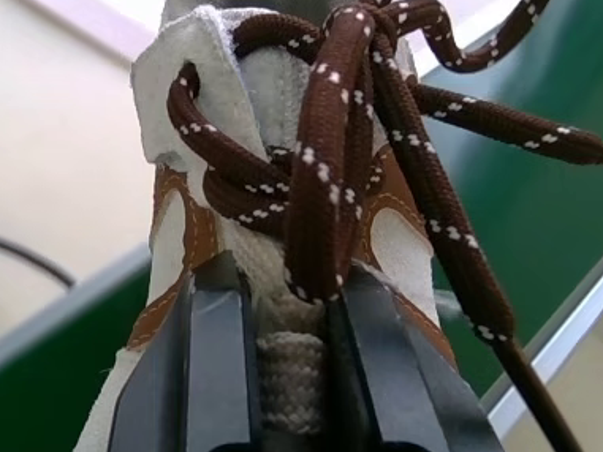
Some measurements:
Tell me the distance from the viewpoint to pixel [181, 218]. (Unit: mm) Pixel [181, 218] sits 103 mm from the camera.
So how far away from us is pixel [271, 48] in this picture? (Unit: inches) Pixel [271, 48] has a depth from the camera of 3.9 in.
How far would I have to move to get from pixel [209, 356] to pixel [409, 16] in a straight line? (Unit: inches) The segment joining pixel [209, 356] and pixel [409, 16] has a length of 2.4 in.
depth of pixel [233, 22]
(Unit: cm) Seen from the camera, pixel [233, 22] lies at a depth of 9.9 cm.
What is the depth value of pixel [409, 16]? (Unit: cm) In camera coordinates, pixel [409, 16] has a depth of 9.9 cm.
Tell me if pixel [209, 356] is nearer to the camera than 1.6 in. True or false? False
